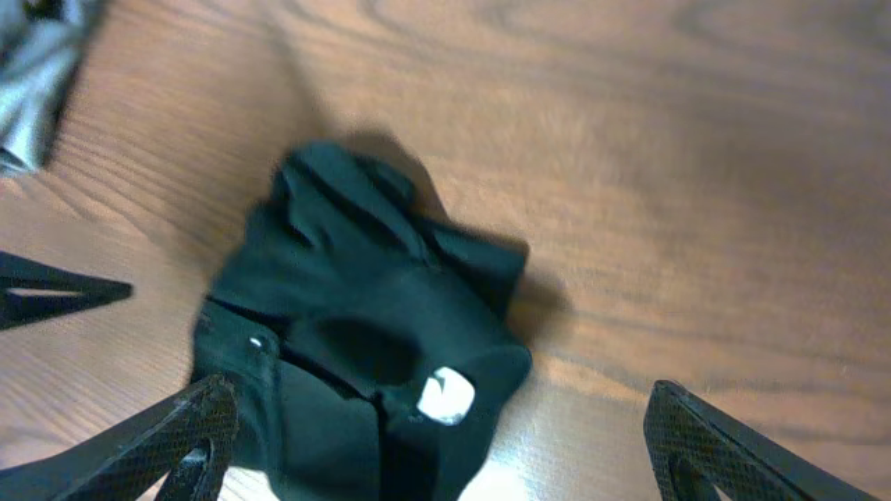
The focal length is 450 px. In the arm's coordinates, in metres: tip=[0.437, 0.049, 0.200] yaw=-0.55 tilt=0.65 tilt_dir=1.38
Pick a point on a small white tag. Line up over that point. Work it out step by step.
Small white tag: at (447, 395)
Going straight down, the gripper lands at: (519, 360)
Error right in the picture ~ -0.042 m
Error up in the picture ~ -0.021 m
Picture right, in the arm's axes = (cos(yaw), sin(yaw)) = (cos(-0.55), sin(-0.55)) = (0.853, -0.523)
Picture up, in the arm's axes = (-sin(yaw), cos(yaw)) = (0.523, 0.853)
Move = error right * picture right + error up * picture up = -0.042 * (0.853, -0.523) + (-0.021) * (0.523, 0.853) = (-0.047, 0.004) m
Target = tip + move = (0.437, 0.049) + (-0.047, 0.004) = (0.390, 0.053) m
Distance to move = sqrt((-0.047)**2 + 0.004**2) = 0.047 m
Lined up before the move (within 0.02 m)? 0.047 >= 0.02, so no
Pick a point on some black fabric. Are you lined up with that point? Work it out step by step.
Black fabric: at (359, 294)
Going straight down, the gripper lands at: (519, 360)
Error right in the picture ~ -0.101 m
Error up in the picture ~ 0.039 m
Picture right, in the arm's axes = (cos(yaw), sin(yaw)) = (cos(-0.55), sin(-0.55)) = (0.853, -0.523)
Picture up, in the arm's axes = (-sin(yaw), cos(yaw)) = (0.523, 0.853)
Move = error right * picture right + error up * picture up = -0.101 * (0.853, -0.523) + 0.039 * (0.523, 0.853) = (-0.066, 0.086) m
Target = tip + move = (0.437, 0.049) + (-0.066, 0.086) = (0.371, 0.135) m
Distance to move = sqrt((-0.066)**2 + 0.086**2) = 0.108 m
Lined up (within 0.02 m)? 0.108 >= 0.02, so no
